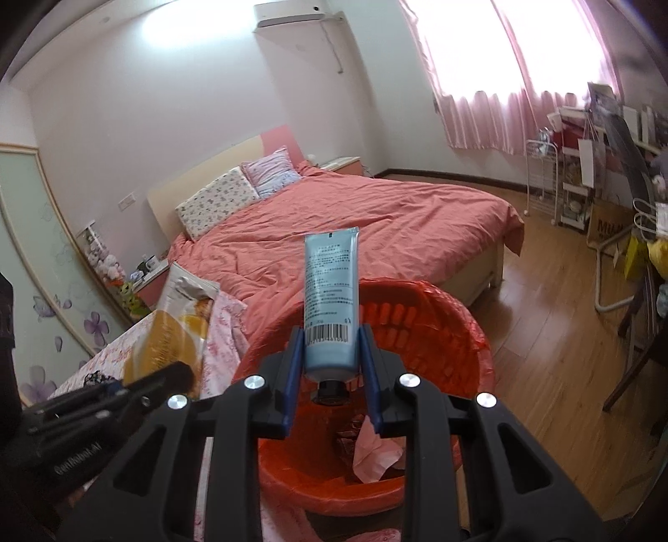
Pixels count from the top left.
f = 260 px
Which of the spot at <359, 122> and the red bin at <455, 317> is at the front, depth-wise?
red bin at <455, 317>

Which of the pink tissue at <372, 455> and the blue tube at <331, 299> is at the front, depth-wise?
blue tube

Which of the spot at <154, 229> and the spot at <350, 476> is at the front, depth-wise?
spot at <350, 476>

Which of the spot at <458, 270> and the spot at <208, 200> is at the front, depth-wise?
spot at <458, 270>

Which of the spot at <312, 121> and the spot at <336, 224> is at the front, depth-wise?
spot at <336, 224>

